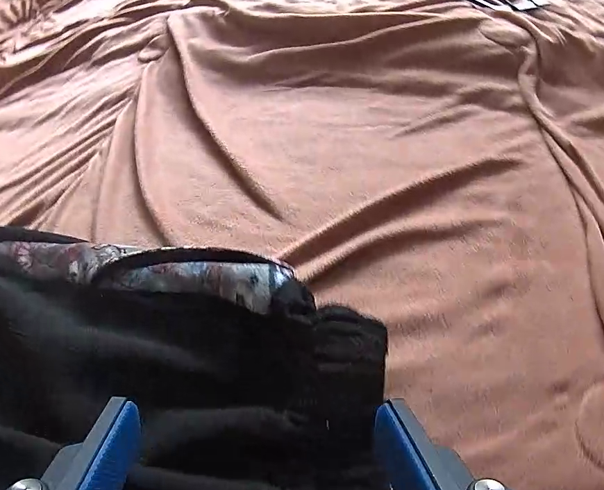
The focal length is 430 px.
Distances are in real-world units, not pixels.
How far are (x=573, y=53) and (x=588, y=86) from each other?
0.06 meters

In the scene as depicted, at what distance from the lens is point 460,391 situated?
206mm

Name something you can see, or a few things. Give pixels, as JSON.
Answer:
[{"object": "bedspread", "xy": [400, 140]}, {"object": "pants", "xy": [137, 397]}]

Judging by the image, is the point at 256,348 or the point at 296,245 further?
the point at 296,245

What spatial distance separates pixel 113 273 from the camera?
219 mm

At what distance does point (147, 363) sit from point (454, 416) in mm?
154

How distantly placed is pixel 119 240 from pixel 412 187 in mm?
219

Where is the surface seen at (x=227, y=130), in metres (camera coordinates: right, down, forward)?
(-0.063, -0.101, 0.371)

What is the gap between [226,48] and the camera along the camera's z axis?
453 millimetres

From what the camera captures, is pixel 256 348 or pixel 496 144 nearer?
pixel 256 348

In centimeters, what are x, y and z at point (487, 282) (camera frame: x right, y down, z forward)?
(11.3, 2.0, 25.1)

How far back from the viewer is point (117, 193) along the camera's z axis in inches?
13.63

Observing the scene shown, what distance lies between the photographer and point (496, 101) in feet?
1.27

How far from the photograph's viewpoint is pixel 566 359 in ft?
0.67

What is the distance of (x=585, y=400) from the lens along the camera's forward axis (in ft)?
0.61

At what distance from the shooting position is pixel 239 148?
0.35 meters

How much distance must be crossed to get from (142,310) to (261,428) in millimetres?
90
